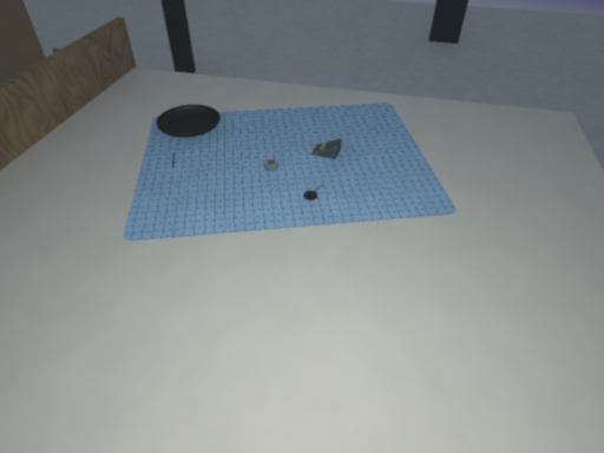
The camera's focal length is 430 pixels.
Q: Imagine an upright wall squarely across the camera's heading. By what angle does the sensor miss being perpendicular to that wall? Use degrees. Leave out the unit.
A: 48
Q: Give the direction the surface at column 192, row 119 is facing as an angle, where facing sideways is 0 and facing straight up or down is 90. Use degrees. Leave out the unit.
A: 90
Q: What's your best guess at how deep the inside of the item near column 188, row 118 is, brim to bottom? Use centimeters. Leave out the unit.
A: 1.4
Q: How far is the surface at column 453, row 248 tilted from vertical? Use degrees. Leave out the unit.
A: 90
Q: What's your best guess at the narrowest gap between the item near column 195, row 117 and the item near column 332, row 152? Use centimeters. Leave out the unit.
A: 22.8
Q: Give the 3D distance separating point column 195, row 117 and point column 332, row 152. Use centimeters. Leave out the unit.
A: 35.3
